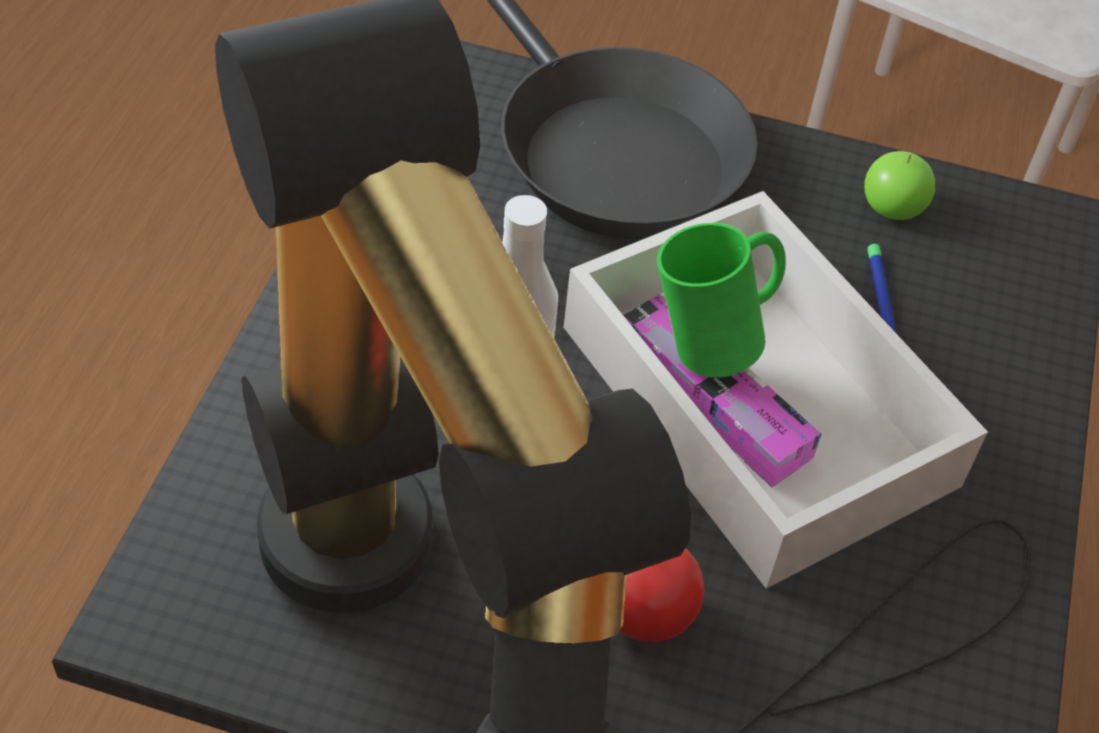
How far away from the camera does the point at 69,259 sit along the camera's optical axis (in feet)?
8.649

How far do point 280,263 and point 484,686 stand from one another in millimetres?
391

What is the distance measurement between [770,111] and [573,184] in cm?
159.6

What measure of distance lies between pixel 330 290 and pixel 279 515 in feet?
1.115

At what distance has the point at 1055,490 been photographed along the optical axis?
1.296m

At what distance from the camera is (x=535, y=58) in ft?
5.046

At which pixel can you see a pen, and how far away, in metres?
(881,286), 1.413 metres

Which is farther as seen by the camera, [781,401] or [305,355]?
[781,401]

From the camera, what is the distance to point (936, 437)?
1278 millimetres

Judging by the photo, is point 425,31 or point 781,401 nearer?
point 425,31

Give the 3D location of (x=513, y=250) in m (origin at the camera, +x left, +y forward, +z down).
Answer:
(0.026, 1.148, -0.085)

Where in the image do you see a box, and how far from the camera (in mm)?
(733,403), 1281 mm

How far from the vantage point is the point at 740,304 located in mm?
1233

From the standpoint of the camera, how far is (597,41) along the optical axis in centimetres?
308.7

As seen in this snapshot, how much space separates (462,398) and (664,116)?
2.564ft

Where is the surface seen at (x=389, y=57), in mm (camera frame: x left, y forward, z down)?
(79, 780, -153)

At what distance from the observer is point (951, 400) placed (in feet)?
4.106

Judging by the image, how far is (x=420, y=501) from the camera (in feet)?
3.952

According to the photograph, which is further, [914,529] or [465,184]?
[914,529]
